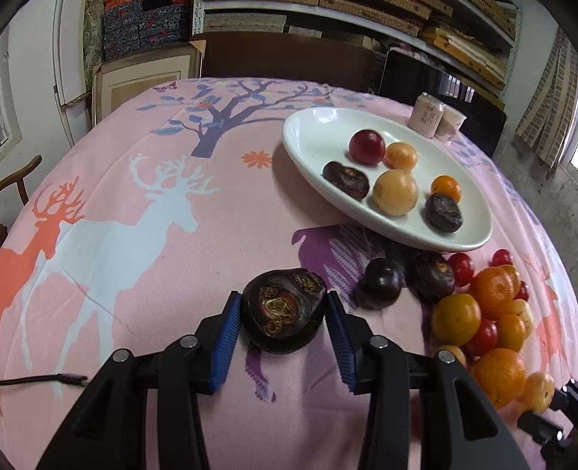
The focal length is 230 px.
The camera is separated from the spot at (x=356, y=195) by 7.1 in.
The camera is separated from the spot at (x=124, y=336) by 3.9 in.
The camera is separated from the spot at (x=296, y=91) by 17.1 in.
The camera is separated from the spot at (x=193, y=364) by 2.6 in.
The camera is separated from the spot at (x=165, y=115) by 11.6 in.
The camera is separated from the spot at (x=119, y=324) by 4.1 in.
